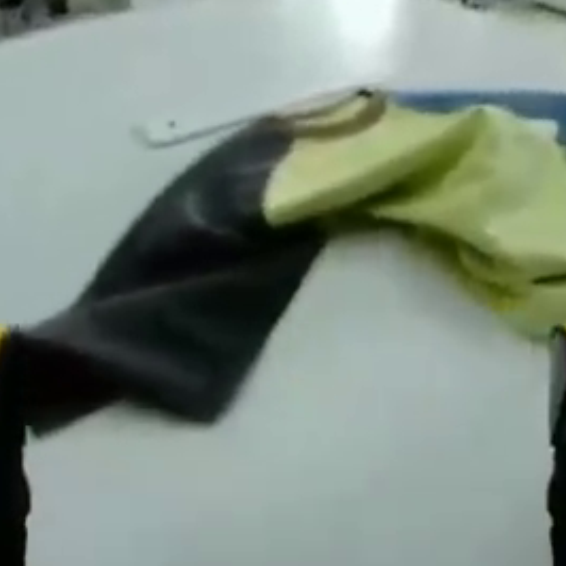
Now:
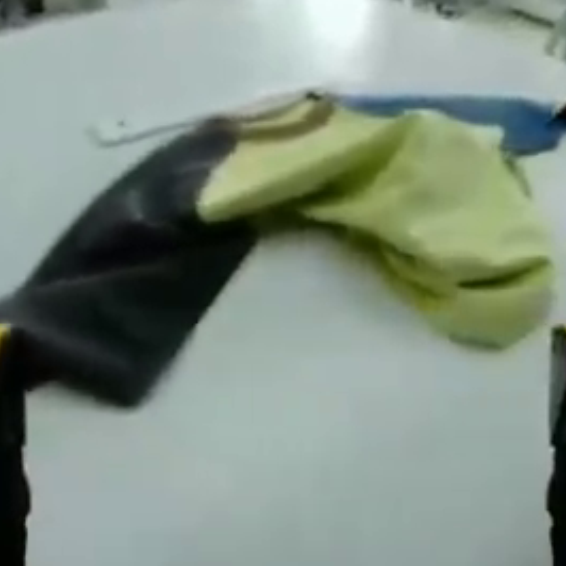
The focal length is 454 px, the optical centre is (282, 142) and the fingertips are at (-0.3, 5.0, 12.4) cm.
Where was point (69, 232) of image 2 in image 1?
[125, 239]
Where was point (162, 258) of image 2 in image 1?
[232, 267]
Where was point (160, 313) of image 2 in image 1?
[230, 323]
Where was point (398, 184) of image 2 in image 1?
[472, 182]
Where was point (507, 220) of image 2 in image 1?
out of view
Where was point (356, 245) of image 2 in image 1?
[426, 244]
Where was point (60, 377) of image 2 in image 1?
[129, 395]
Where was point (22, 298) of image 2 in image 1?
[80, 315]
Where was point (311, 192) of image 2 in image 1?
[379, 192]
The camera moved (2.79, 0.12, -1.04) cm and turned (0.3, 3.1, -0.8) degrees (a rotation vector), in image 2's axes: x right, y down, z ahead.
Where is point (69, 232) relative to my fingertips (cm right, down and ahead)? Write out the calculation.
Match in image 1: (125, 239)
Lens distortion: too large to triangulate
Depth by eye ≈ 28.9 cm
Right of the camera ≈ -15.0 cm
Down from the camera ≈ 6.3 cm
Offset = (right, down, depth) − fingertips = (-15.0, 6.3, 28.9) − (-0.3, 5.0, 12.4) = (-14.7, 1.3, 16.5) cm
Between the fingers? no
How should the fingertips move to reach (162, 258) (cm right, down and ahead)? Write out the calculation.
Match in image 1: (232, 267)
Lens distortion: too large to triangulate
Depth by eye ≈ 26.9 cm
Right of the camera ≈ -7.5 cm
Down from the camera ≈ 7.2 cm
Offset = (right, down, depth) − fingertips = (-7.5, 7.2, 26.9) − (-0.3, 5.0, 12.4) = (-7.2, 2.2, 14.5) cm
Between the fingers? no
